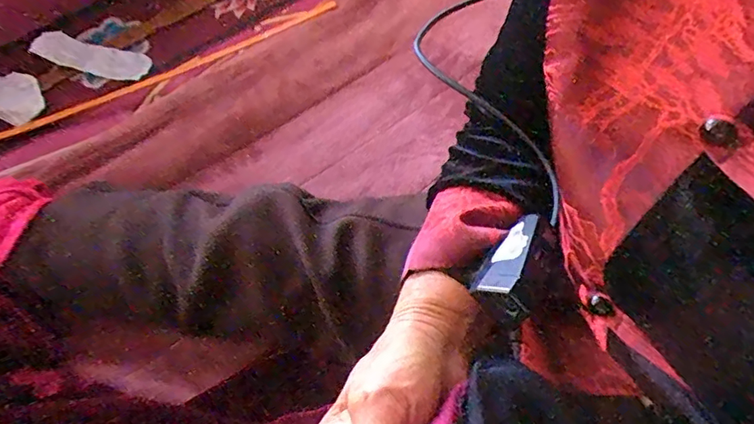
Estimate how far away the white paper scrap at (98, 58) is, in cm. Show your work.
Opposite edges: (32, 40), (149, 71)
Physical size ≈ 18.6 cm
Apparent size = √((149 − 32)² + (71 − 40)²) = 121 px
Focal length ≈ 510 px
Depth = focal length × physical size ÷ apparent size = 510 × 18.6 ÷ 121 = 78.4 cm
